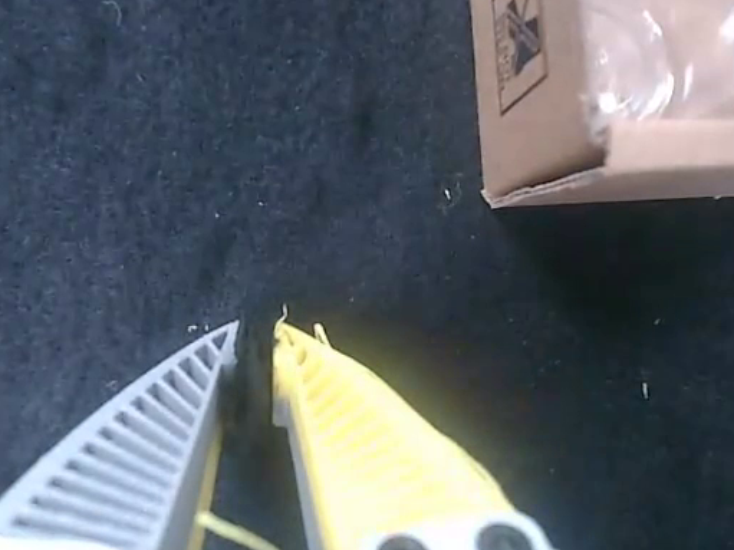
### Range to the spot at pixel <479, 214>? Tell me briefly.
Estimated at 163 mm.

### What's the camera's distance to the spot at pixel <129, 214>? Tell me briefly.
The spot at pixel <129, 214> sits about 154 mm away.

### What depth would a depth sensor at the camera report for the spot at pixel <400, 275>? Tell me briefly.
I'd estimate 161 mm.

### What's the camera depth reading for the spot at pixel <539, 322>? Tell me briefly.
164 mm, roughly.

### how far is it the spot at pixel <342, 170> to the spot at pixel <400, 275>
Tell me briefly.
I'd say 29 mm.

### Give me the depth of the spot at pixel <150, 339>. Tell me briefly.
Somewhere near 153 mm.

